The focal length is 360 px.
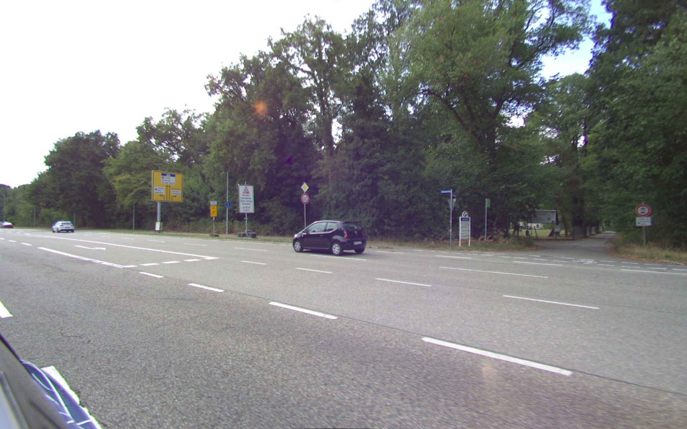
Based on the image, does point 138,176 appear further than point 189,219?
Yes

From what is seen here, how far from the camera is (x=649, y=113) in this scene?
15.7 m

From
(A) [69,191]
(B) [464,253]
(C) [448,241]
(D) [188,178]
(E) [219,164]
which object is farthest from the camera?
(A) [69,191]

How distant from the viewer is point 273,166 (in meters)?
30.3

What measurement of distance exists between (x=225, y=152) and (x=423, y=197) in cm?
1909

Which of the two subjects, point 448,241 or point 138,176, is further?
point 138,176

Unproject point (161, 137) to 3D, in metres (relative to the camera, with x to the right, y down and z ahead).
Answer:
(-27.06, -11.30, 54.54)

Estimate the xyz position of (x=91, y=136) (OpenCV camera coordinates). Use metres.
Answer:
(-46.31, -13.95, 66.99)

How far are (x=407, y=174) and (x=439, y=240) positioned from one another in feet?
15.5

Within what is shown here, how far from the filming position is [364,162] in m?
22.9

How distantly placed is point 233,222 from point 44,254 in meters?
24.0

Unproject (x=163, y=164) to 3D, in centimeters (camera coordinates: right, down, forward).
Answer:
(-2635, -722, 5393)

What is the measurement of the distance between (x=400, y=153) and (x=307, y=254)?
37.8 ft

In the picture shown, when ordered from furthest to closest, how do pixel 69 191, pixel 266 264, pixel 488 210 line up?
pixel 69 191 > pixel 488 210 > pixel 266 264

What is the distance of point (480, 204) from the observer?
24.2 m

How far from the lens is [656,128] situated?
1496 cm

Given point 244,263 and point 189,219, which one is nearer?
point 244,263

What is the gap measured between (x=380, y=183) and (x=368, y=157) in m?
2.95

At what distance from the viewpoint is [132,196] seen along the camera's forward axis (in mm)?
48570

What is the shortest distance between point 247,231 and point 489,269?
2661 cm

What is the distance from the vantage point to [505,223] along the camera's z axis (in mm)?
26902

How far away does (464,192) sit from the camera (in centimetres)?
2254

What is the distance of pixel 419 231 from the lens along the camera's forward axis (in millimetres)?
24389
